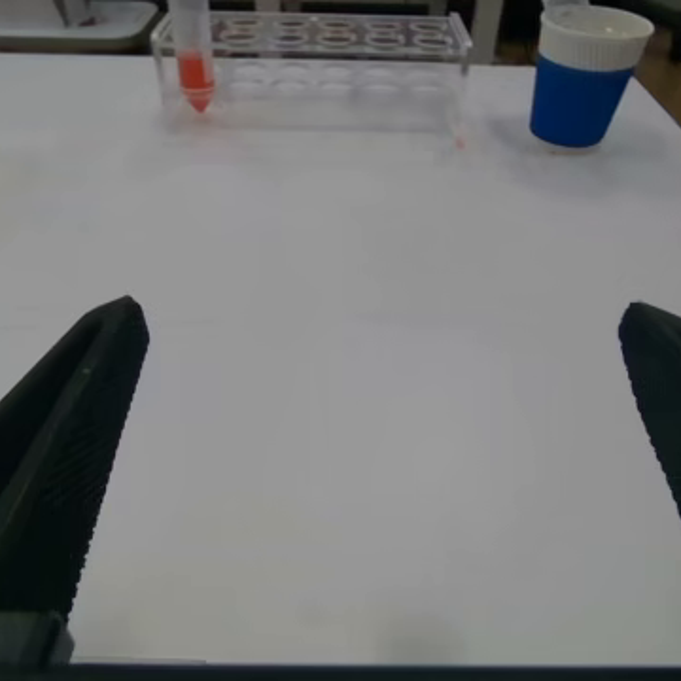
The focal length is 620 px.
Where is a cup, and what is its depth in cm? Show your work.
Pixel: (593, 36)
Endpoints: (537, 72), (627, 82)
Span in the image = √((627 − 537)² + (82 − 72)²) = 91 px
True span ≈ 6.4 cm
Distance from the camera = focal length × true span ÷ span in the image = 620 × 6.4 ÷ 91 = 43.6 cm
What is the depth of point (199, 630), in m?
0.219
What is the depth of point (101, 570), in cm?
23.4
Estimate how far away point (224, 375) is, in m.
0.308
